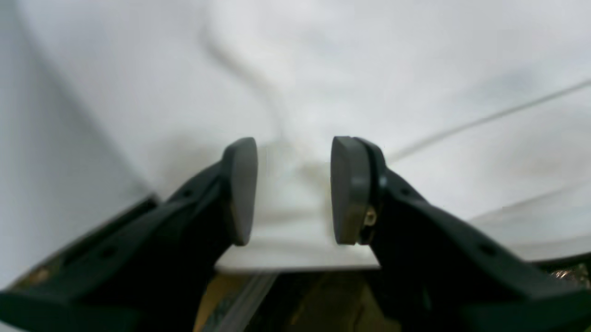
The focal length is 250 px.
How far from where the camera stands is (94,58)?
0.873 ft

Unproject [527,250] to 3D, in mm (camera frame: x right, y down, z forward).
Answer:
(165, 60, 180)

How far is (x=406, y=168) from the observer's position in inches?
7.64

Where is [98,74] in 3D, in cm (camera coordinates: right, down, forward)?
(-22.3, -10.5, 27.5)

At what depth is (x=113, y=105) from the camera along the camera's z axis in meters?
0.290

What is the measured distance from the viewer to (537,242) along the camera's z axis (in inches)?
6.87

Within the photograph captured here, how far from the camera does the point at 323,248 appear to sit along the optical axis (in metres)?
0.280

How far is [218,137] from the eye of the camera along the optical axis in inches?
10.06

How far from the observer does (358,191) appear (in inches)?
3.33

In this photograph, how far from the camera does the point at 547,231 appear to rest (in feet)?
0.552

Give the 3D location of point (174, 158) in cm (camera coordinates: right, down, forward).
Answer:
(-15.0, -1.2, 29.9)

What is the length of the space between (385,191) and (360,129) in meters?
0.116

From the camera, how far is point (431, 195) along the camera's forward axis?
0.641 ft

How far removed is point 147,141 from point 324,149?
8.72 inches

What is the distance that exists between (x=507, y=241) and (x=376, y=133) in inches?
4.97
